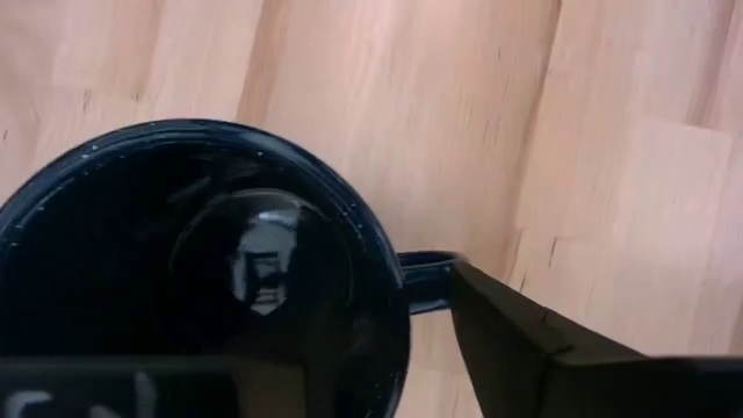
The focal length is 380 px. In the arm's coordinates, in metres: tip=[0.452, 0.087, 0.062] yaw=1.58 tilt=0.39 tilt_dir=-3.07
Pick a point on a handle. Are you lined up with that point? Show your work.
Handle: pixel (424, 274)
Going straight down, the gripper lands at: (406, 276)
Offset right in the image ≈ 0.005 m
Offset up in the image ≈ 0.000 m
Image right, in the arm's axes = (cos(yaw), sin(yaw)) = (cos(1.58), sin(1.58)) = (-0.009, 1.000)
Image up, in the arm's axes = (-sin(yaw), cos(yaw)) = (-1.000, -0.009)
Move = offset right · image right + offset up · image up = 0.005 · (-0.009, 1.000) + 0.000 · (-1.000, -0.009) = (0.000, 0.005) m
New position = tip + move = (0.452, 0.087) + (0.000, 0.005) = (0.452, 0.092) m
Distance to move = √(0.000² + 0.005²) = 0.005 m
Lined up (within 0.02 m)? 0.005 < 0.02, so yes
